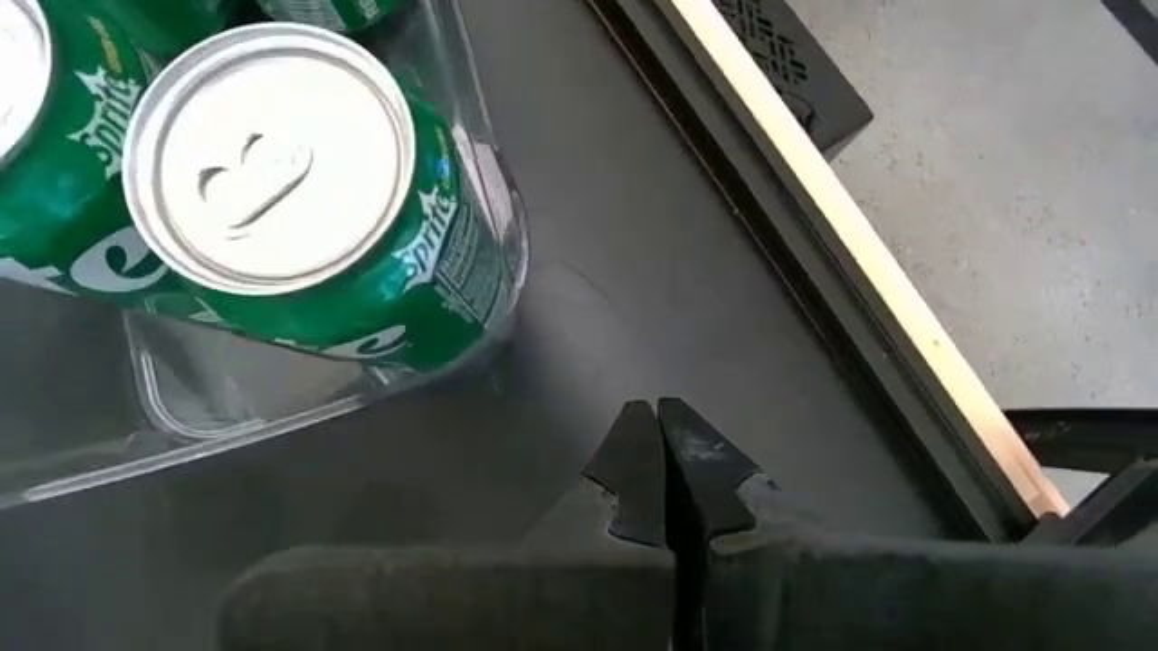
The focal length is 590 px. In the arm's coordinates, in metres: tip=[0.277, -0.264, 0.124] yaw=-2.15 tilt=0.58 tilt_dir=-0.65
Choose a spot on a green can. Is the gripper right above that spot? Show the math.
Green can: at (75, 252)
Going straight down, the gripper lands at: (595, 441)
Error right in the image ~ -0.119 m
Error up in the image ~ 0.037 m
Image right, in the arm's axes = (cos(yaw), sin(yaw)) = (cos(-2.15), sin(-2.15)) = (-0.547, -0.837)
Image up, in the arm's axes = (-sin(yaw), cos(yaw)) = (0.837, -0.547)
Move = error right * image right + error up * image up = -0.119 * (-0.547, -0.837) + 0.037 * (0.837, -0.547) = (0.096, 0.079) m
Goal = tip + move = (0.277, -0.264) + (0.096, 0.079) = (0.373, -0.185) m
Length of the move = sqrt(0.096**2 + 0.079**2) = 0.124 m
Lined up (within 0.02 m)? 0.124 >= 0.02, so no
